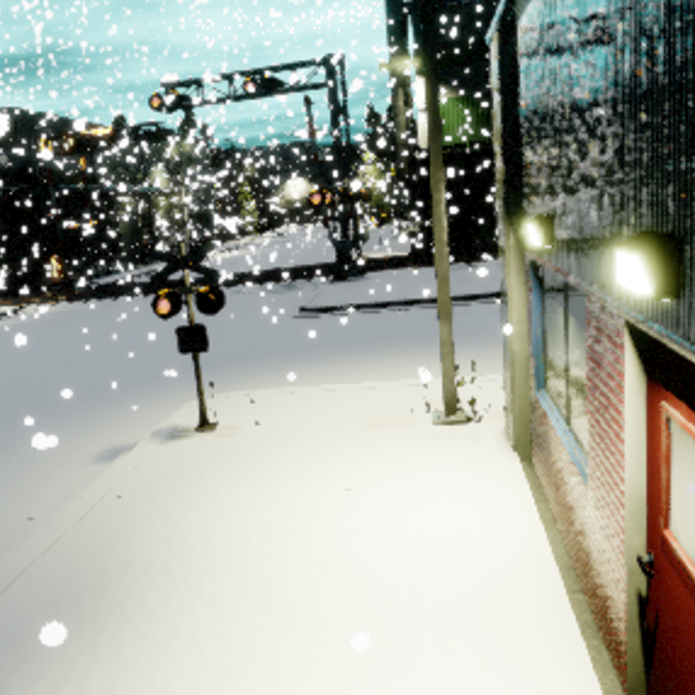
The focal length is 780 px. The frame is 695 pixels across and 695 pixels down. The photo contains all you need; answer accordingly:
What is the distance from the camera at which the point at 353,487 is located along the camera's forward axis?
354 inches

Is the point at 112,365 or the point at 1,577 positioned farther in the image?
the point at 112,365

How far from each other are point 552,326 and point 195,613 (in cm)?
467

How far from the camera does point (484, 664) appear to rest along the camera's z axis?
5.40 meters

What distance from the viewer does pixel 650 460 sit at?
479 centimetres

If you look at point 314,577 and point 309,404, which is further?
point 309,404

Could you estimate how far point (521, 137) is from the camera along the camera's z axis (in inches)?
361

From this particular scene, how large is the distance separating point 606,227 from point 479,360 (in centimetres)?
1152

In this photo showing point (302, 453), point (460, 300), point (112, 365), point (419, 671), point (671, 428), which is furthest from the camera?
point (460, 300)

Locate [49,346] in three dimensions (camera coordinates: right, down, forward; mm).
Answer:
(-9824, -19, 24465)

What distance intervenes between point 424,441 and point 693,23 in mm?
7622

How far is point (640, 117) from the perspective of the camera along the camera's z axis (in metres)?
4.22

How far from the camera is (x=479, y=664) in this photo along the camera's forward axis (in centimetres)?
540

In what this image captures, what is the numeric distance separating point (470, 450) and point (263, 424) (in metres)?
3.48

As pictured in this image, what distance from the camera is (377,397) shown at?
516 inches

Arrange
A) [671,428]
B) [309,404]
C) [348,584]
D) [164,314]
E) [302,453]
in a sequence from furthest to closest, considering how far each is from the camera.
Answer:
[309,404]
[164,314]
[302,453]
[348,584]
[671,428]

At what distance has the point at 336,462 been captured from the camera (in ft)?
32.5

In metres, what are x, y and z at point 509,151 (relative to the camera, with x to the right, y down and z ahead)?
(1.74, -2.17, 9.20)

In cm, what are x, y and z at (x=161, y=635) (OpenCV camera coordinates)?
(-151, 232, 597)

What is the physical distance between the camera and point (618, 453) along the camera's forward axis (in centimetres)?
508

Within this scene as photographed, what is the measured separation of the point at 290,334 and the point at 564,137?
16.3 m

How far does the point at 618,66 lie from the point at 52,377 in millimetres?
17070
